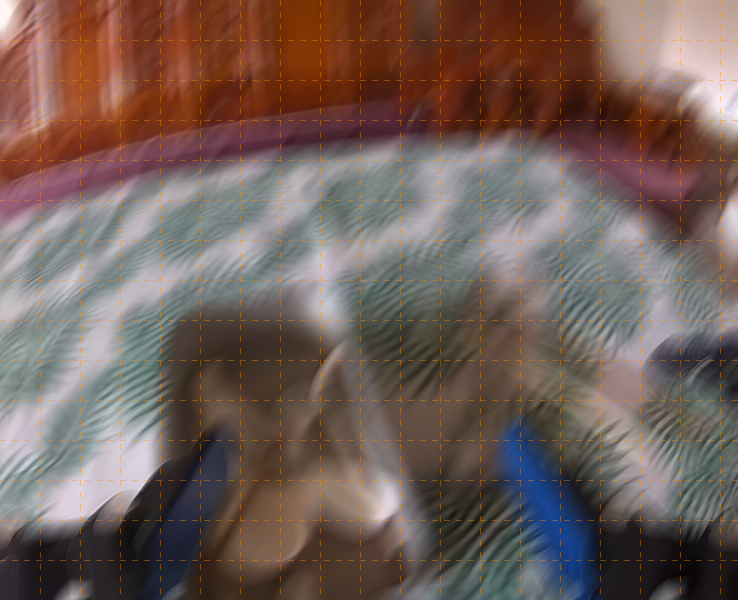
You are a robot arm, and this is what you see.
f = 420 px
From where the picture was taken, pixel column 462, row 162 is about 63.7 centimetres away.
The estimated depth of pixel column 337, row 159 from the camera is 62.5 centimetres.
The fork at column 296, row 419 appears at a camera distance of 25.5 centimetres.
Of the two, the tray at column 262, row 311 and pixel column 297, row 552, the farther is the tray at column 262, row 311.
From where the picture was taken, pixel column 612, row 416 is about 27.5 centimetres away.
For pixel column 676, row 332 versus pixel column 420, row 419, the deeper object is pixel column 676, row 332.
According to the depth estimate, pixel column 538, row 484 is 9.2 centimetres from the camera.
